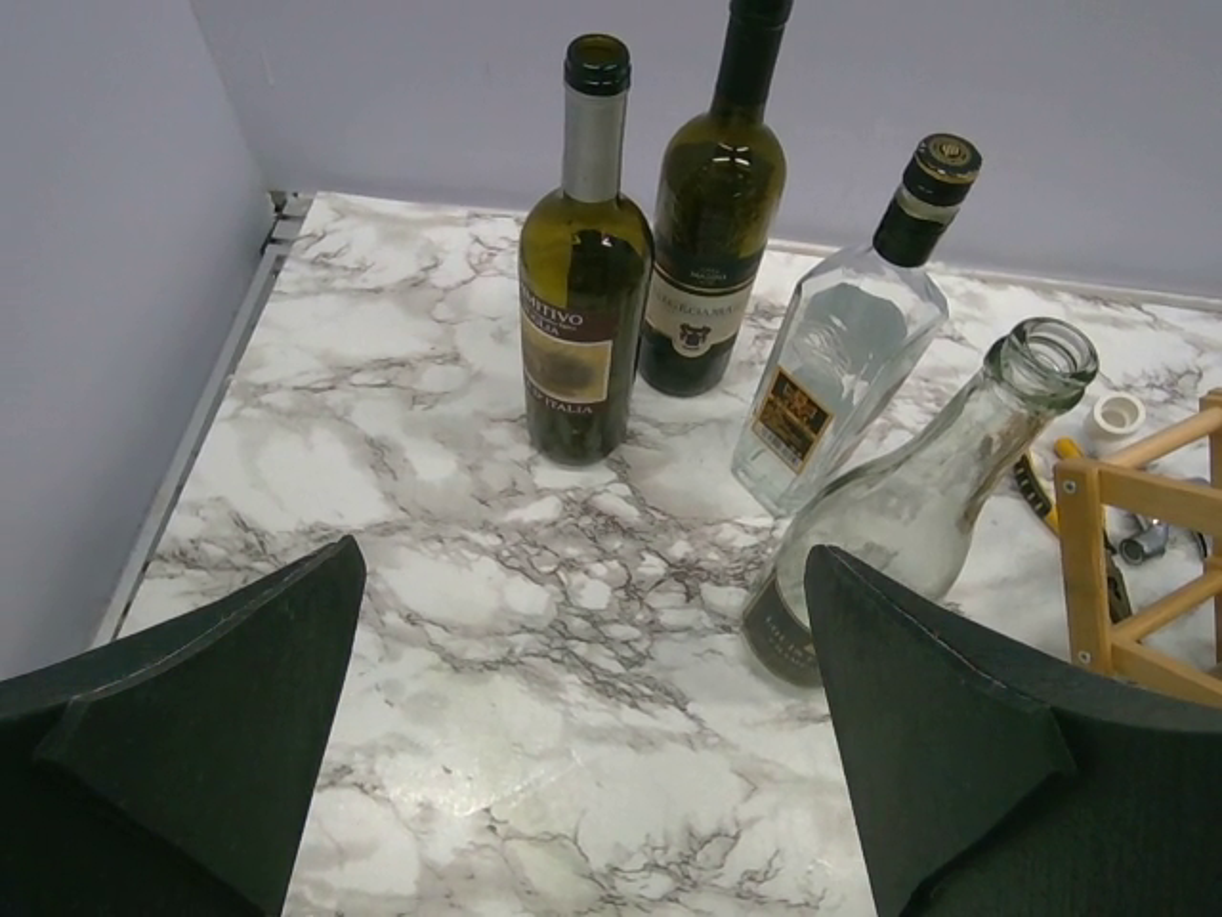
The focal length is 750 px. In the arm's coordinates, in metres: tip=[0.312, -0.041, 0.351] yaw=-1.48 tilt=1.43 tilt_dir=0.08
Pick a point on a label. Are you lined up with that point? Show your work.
Label: at (791, 421)
Spot straight below the gripper: (558, 807)
Gap right in the image: about 0.132 m
Gap up in the image: about 0.202 m
Image right, in the arm's axes = (cos(yaw), sin(yaw)) = (cos(-1.48), sin(-1.48)) = (0.091, -0.996)
Image up, in the arm's axes = (-sin(yaw), cos(yaw)) = (0.996, 0.091)
Move = gap right * image right + gap up * image up = 0.132 * (0.091, -0.996) + 0.202 * (0.996, 0.091) = (0.213, -0.113) m
Target = tip + move = (0.312, -0.041) + (0.213, -0.113) = (0.525, -0.154) m
Distance to move = sqrt(0.213^2 + (-0.113)^2) = 0.241 m
Lined up (within 0.02 m)? 0.241 >= 0.02, so no
